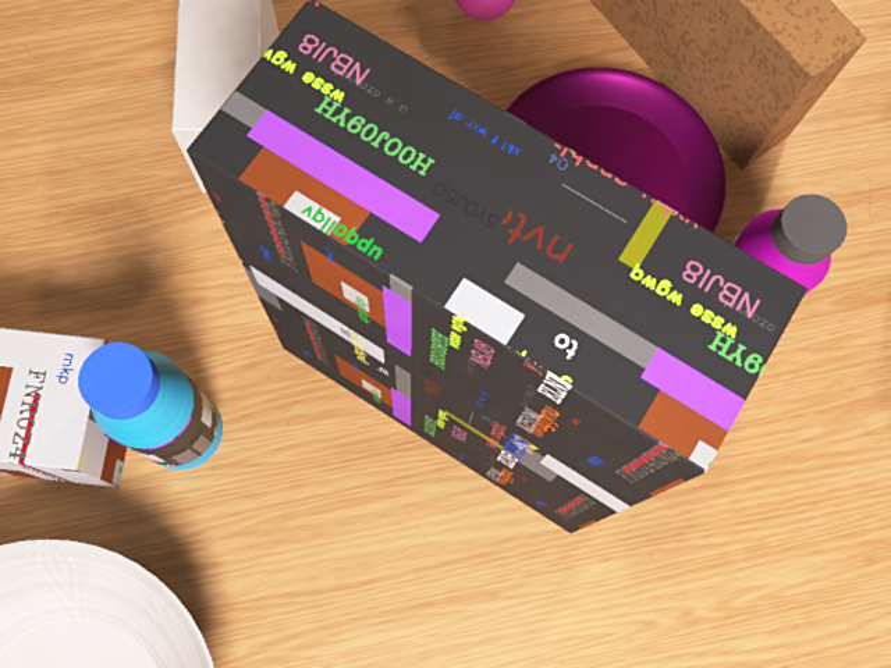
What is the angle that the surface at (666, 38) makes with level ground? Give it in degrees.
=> 90°.
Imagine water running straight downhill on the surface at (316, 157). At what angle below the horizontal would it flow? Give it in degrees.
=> 0°.
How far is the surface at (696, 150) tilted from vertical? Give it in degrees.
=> 62°.
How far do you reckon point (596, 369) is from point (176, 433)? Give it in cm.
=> 22.5 centimeters.
